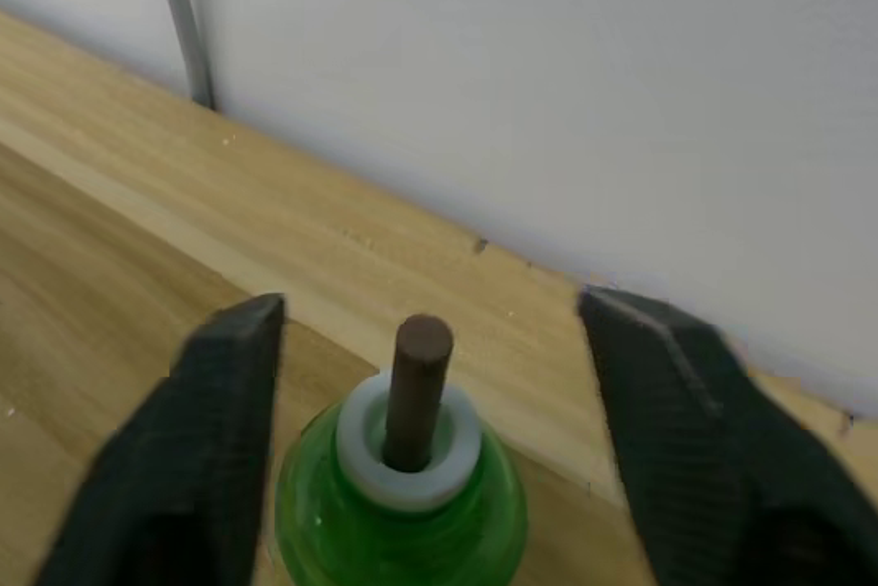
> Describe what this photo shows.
A rounded green container with a pale ring at its opening stands on a wooden surface, with a brown stick poking up out of it. Two dark, blurry gripper fingers reach in from either side. Behind the wood is a plain pale wall, with a grey cable or tube near the top left.
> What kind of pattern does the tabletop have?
It has a wood grain with lighter and darker bands.
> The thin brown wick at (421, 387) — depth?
About 87 millimeters from the camera.
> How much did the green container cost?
Can't tell from the photo.
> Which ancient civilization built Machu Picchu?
The Inca
